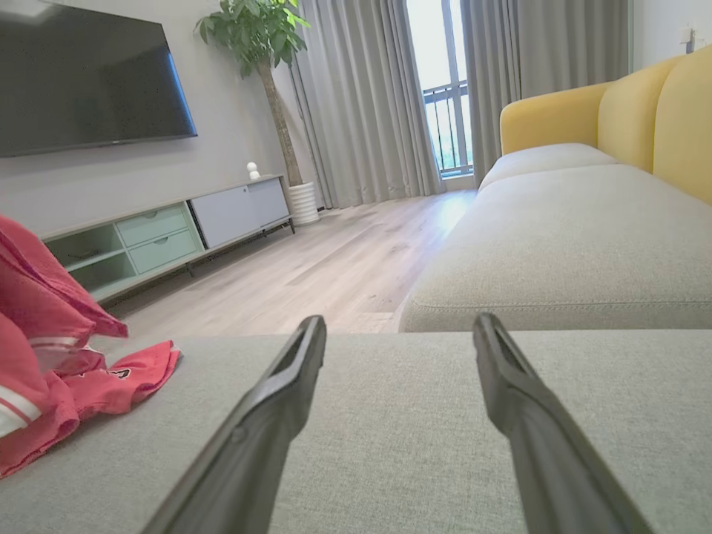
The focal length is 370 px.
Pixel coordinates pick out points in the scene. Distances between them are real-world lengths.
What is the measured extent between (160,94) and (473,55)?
243.5cm

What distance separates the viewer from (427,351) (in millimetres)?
341

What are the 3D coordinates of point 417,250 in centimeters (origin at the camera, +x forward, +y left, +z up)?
(197.2, -33.3, 9.0)

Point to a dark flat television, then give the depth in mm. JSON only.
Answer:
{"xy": [67, 81], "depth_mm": 2064}

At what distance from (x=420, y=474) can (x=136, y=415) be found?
0.278 m

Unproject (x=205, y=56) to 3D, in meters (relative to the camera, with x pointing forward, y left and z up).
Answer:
(2.990, 1.136, 1.591)

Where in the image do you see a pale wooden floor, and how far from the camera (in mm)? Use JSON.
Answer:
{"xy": [320, 268], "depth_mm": 2064}

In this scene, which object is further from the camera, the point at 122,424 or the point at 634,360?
the point at 122,424

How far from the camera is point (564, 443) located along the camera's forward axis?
2.33 inches

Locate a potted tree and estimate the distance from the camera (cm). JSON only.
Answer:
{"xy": [254, 29], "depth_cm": 298.2}

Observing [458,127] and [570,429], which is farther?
[458,127]

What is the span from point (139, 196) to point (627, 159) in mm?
2667

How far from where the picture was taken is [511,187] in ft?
3.683

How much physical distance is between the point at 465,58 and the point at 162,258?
2.862m

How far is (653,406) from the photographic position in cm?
20.4

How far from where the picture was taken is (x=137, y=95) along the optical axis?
94.41 inches

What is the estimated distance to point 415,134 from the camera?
356.5cm

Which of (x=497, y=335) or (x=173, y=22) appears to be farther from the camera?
(x=173, y=22)

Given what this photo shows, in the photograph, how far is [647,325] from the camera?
0.397m

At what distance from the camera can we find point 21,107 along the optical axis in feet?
6.144
